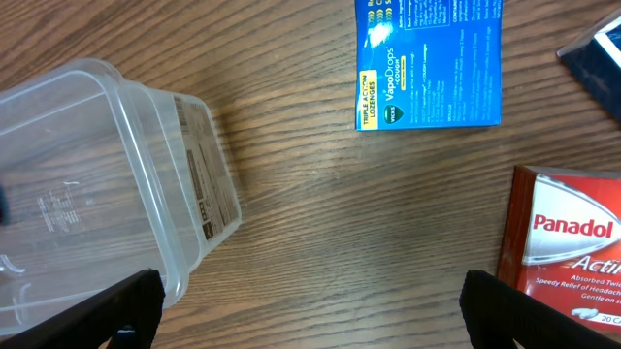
Which way should the camera pan to bring the red box seen at (x=559, y=263) to the centre of the view, right or left? Right.
If someone blew on the blue box seen at (x=430, y=83) from the side facing away from the middle of the photo, which way would it drift in the image, right or left? Left.
